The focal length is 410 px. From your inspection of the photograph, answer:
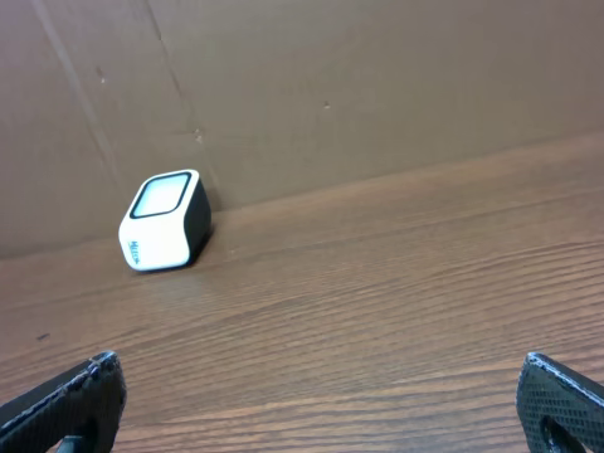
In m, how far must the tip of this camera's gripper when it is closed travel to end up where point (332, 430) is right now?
0.204

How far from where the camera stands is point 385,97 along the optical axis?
56.4 cm

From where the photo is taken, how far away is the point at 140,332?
1.386 feet

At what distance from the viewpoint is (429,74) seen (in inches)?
21.57

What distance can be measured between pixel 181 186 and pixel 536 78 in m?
0.503

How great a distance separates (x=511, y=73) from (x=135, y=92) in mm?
521

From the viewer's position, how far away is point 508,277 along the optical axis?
0.352m

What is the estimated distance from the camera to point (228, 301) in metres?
0.431

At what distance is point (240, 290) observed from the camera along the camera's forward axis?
445mm

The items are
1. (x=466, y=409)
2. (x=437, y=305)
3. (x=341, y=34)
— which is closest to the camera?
(x=466, y=409)

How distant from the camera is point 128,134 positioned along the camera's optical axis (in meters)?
0.607

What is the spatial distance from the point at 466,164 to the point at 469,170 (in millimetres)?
22

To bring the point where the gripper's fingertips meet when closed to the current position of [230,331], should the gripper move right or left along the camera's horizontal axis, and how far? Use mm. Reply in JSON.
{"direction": "left", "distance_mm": 70}

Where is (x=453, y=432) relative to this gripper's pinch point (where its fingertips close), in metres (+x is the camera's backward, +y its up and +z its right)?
(-0.152, -0.093, 0.090)

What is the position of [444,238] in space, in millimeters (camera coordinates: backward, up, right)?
(-429, -13, 153)

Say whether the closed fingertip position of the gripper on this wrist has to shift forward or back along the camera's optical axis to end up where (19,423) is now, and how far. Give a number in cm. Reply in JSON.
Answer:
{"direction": "back", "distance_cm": 3.0}

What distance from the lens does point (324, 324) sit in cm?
36.4

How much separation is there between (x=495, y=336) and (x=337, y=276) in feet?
0.538

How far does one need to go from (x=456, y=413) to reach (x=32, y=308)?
515 millimetres

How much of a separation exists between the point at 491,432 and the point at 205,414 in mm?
200

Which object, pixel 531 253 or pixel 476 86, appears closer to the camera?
pixel 531 253

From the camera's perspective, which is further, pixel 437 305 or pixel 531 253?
pixel 531 253

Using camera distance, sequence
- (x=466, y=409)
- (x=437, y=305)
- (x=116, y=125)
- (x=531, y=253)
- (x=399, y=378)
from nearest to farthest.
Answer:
(x=466, y=409) < (x=399, y=378) < (x=437, y=305) < (x=531, y=253) < (x=116, y=125)

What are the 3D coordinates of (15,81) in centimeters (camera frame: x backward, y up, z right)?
(-57.9, 20.3, -39.8)

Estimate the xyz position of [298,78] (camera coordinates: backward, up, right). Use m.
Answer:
(-0.558, 0.203, -0.004)

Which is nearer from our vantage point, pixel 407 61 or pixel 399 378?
pixel 399 378

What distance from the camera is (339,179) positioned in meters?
0.625
